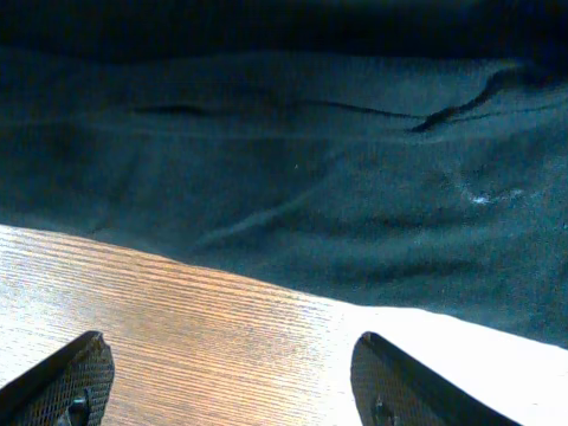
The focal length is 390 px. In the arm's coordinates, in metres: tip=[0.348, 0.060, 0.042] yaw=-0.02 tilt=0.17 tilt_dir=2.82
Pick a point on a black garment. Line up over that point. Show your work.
Black garment: pixel (334, 155)
Where the gripper would land: (250, 267)
Offset right in the image: about 0.024 m
Offset up in the image: about 0.040 m
Image right, in the arm's axes = (cos(yaw), sin(yaw)) = (cos(-0.02), sin(-0.02)) = (1.000, -0.020)
Image up, in the arm's axes = (-sin(yaw), cos(yaw)) = (0.020, 1.000)
Move = offset right * image right + offset up * image up = 0.024 * (1.000, -0.020) + 0.040 * (0.020, 1.000) = (0.025, 0.040) m
New position = tip + move = (0.348, 0.060) + (0.025, 0.040) = (0.373, 0.100) m
Distance to move = sqrt(0.025^2 + 0.040^2) = 0.047 m
Already lined up (within 0.02 m)? 0.047 >= 0.02, so no
